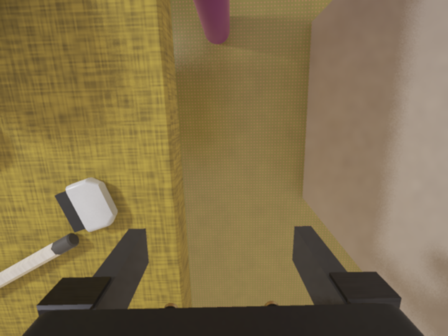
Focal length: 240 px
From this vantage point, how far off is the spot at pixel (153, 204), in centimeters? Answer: Depth: 16.5 centimeters.
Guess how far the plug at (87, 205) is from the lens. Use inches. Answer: 6.1 inches.
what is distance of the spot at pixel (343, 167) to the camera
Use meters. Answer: Looks like 0.628 meters.
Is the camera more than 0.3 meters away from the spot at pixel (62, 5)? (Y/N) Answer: N
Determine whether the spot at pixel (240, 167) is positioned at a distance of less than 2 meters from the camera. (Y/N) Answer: Y
